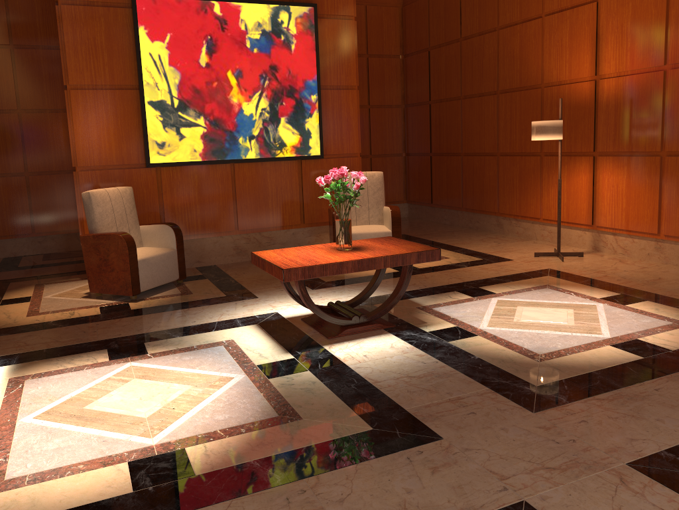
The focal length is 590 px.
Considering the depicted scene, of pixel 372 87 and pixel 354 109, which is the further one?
pixel 372 87

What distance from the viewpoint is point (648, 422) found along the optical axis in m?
2.63

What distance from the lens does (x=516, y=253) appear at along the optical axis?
6.57 m

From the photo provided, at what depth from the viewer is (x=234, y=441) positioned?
103 inches

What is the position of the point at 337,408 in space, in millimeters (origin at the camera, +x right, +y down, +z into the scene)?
(-8, 870, 2899)

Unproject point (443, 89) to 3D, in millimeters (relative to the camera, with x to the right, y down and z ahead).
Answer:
(1555, -2113, 8748)

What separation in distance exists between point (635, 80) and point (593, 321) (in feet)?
9.75

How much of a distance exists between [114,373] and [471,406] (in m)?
2.07

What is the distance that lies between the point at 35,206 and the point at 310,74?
13.4 feet

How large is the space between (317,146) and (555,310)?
3.49m

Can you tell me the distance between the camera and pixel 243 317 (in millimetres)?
4529

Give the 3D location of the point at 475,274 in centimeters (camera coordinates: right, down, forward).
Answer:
(131, 41, 563)

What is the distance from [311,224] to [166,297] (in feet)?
7.39

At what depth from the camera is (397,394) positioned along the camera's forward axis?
302 cm

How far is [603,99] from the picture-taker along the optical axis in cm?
617

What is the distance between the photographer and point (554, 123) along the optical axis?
5.83 meters

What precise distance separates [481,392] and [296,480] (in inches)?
45.6

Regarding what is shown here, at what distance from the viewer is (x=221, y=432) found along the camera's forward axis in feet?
8.84

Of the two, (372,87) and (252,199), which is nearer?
(252,199)

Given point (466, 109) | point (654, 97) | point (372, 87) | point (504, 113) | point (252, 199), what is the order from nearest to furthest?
point (654, 97) < point (252, 199) < point (504, 113) < point (466, 109) < point (372, 87)

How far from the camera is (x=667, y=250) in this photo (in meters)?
5.73

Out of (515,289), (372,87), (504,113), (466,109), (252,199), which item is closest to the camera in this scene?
(515,289)

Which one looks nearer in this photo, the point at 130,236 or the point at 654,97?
the point at 130,236
